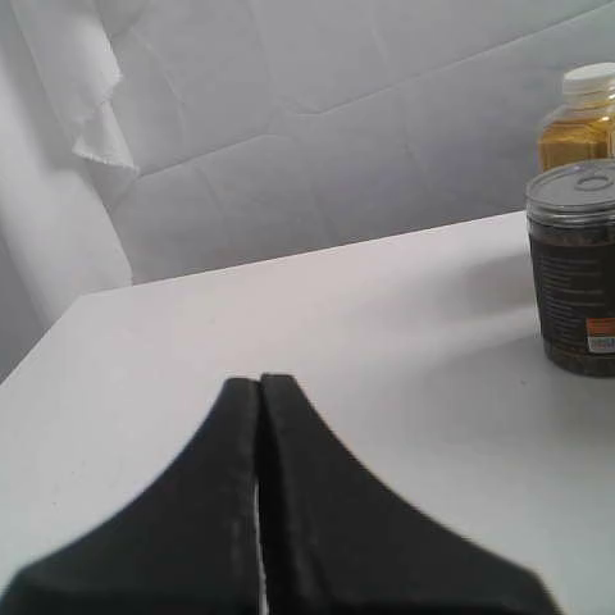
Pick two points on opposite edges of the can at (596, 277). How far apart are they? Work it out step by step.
Actual size ≈ 13.3 cm
Edge pixels: (592, 159), (600, 377)
Size in pixels = √((600 - 592)² + (377 - 159)²) = 218 px
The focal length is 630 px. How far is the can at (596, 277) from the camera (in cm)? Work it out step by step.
Depth = focal length × actual size / size in pixels = 630 × 13.3 / 218 = 38.4 cm
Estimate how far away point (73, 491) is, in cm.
45.2
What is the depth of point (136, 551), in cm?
6.1
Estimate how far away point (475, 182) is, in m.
0.781
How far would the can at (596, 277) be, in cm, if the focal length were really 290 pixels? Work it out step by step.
Depth = focal length × actual size / size in pixels = 290 × 13.3 / 218 = 17.7 cm
